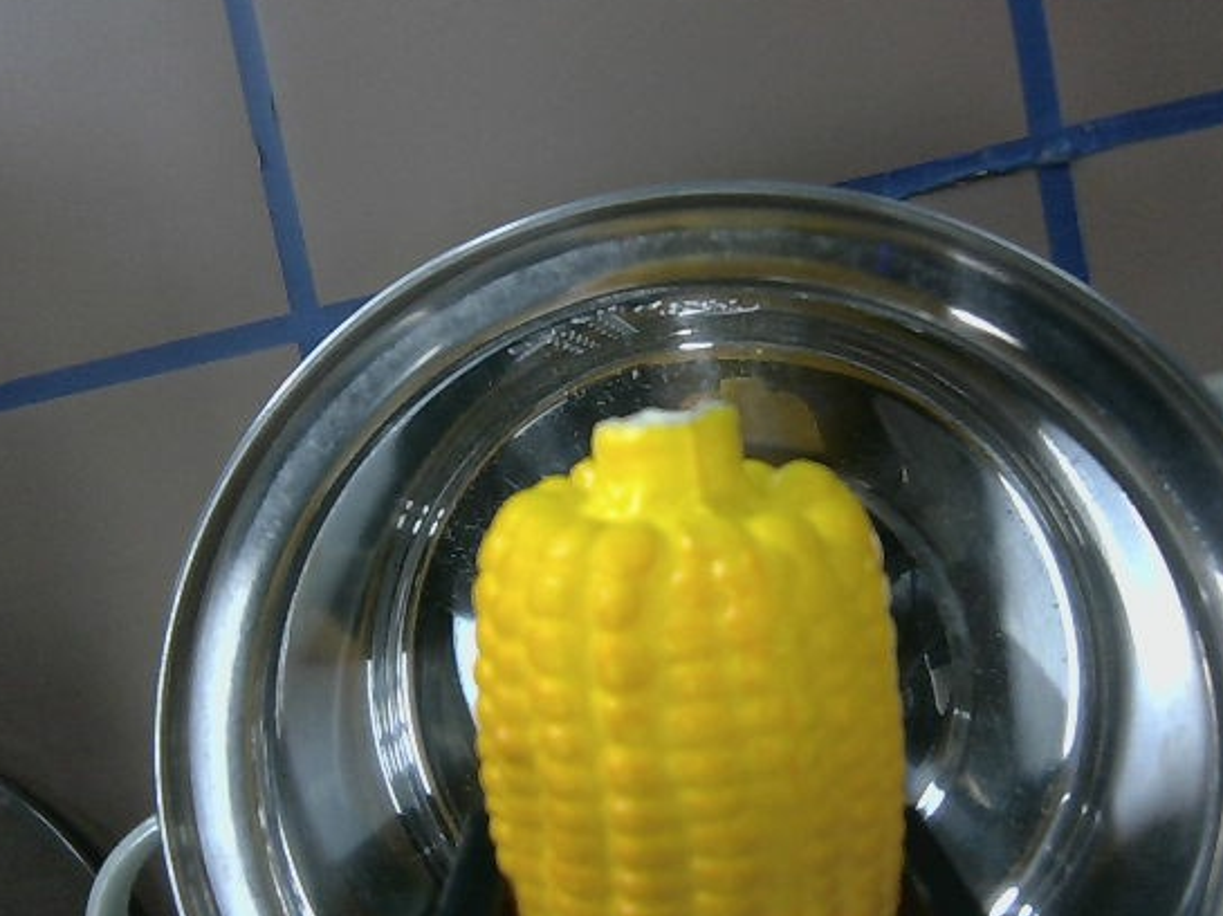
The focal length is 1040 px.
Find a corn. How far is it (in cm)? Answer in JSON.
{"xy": [692, 744], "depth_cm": 11.7}
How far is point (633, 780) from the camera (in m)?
0.118
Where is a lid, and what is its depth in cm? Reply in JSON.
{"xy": [1107, 575], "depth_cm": 23.0}
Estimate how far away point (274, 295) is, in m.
0.349
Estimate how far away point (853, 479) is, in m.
0.281
